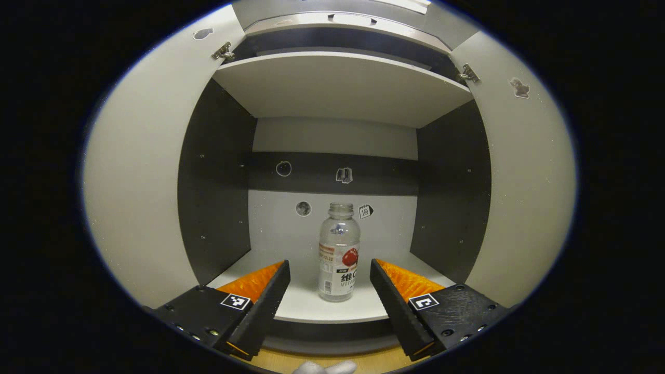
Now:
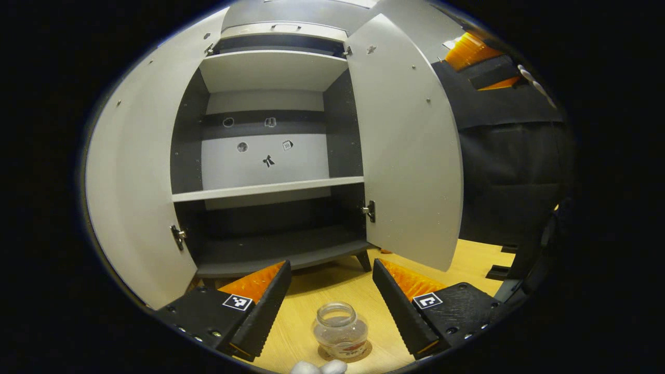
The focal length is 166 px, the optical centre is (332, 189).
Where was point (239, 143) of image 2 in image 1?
[299, 202]
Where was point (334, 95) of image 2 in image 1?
[439, 144]
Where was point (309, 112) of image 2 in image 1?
[400, 162]
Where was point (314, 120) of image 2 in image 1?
[404, 175]
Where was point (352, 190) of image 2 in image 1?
hidden
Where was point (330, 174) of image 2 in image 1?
[412, 251]
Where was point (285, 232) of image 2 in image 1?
hidden
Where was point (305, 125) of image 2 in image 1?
[393, 182]
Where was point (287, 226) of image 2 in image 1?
hidden
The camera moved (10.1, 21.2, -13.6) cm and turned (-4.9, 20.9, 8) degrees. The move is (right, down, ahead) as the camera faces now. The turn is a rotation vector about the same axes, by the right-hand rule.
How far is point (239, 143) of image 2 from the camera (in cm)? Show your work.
In image 1: (299, 202)
Lens distortion: too large to triangulate
Depth by eye ≈ 50.3 cm
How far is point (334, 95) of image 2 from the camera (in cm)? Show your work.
In image 1: (439, 144)
Lens distortion: too large to triangulate
Depth by eye ≈ 52.9 cm
